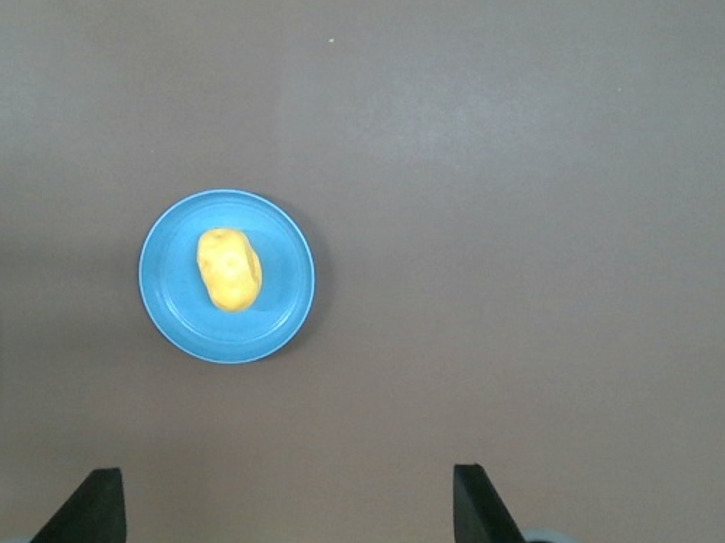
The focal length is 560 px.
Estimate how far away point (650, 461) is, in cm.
66.6
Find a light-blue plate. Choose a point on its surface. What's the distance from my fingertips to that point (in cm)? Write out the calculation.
Where the fingertips would meet: at (289, 475), depth: about 16.4 cm
Light-blue plate: at (214, 335), depth: about 65.1 cm
Forward = object depth - fingertip depth = 65.1 - 16.4 = 48.7 cm
Right of the fingertips: about -11.8 cm
Down from the fingertips: about 1.4 cm
Straight-line distance = sqrt(forward^2 + right^2 + down^2) = sqrt(48.7^2 + (-11.8)^2 + 1.4^2) = 50.1 cm
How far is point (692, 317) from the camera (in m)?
0.636
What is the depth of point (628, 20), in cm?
58.8
